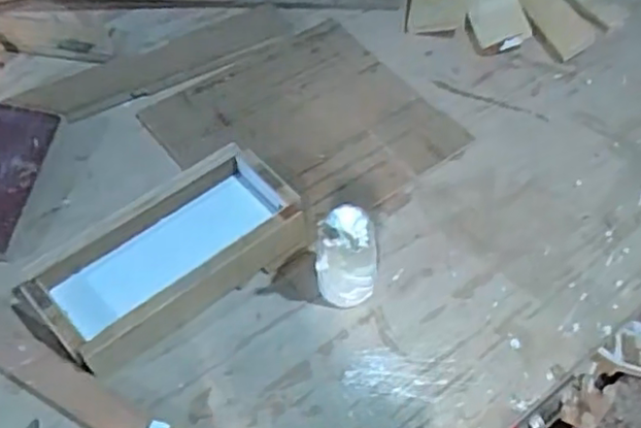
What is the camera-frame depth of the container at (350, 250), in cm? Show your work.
Edge pixels: (346, 204), (346, 309)
True span parallel to the image plane ≈ 10.9 cm
Span in pixels = 309 - 204 = 105 px
Focal length ≈ 670 px
Depth = focal length · true span / span in pixels = 670 · 10.9 / 105 = 69.6 cm
